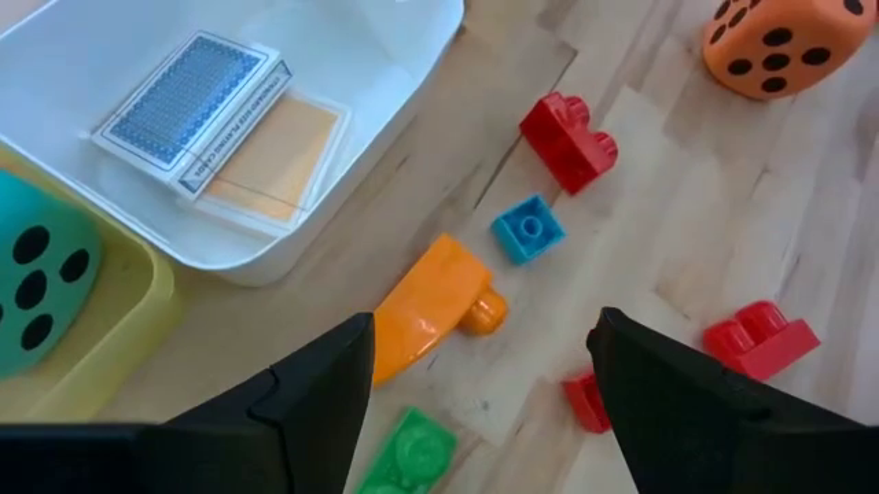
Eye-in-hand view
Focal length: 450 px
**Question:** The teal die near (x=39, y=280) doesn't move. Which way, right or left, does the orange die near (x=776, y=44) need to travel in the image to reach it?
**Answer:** Left.

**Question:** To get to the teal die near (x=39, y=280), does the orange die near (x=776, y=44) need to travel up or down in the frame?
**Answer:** Down.

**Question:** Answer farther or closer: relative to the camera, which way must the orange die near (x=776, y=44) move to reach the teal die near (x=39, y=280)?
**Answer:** Closer.

